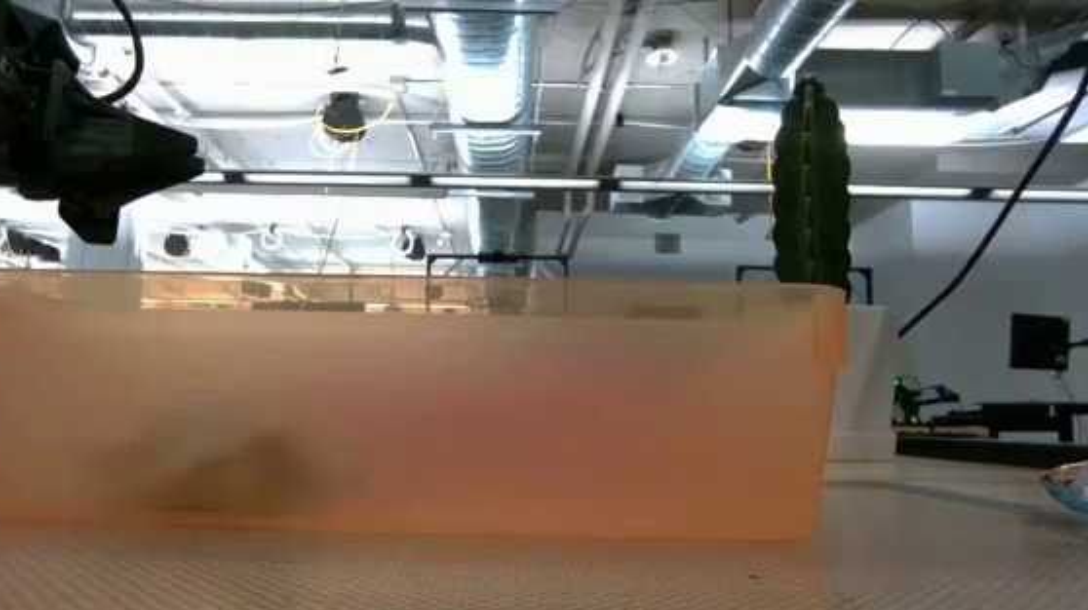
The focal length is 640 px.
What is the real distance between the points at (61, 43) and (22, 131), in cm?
9.2
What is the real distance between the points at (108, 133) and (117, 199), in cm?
5.3
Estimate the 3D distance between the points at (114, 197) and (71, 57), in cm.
10.2
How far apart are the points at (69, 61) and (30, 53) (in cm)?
4.0
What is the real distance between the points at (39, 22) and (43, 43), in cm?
1.5
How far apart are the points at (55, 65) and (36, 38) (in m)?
0.053
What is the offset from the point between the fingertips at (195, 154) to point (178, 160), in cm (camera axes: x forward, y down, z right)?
0.7, 0.2, -1.5
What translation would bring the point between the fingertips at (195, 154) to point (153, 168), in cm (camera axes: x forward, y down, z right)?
0.4, 0.8, -3.0
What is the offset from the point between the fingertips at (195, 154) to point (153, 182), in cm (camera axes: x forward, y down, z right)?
0.2, 1.7, -2.9
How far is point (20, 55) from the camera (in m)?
0.379
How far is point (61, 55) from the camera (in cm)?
41.6
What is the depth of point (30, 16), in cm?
38.4
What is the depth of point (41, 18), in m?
0.386
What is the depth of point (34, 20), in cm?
38.4
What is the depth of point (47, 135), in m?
0.349
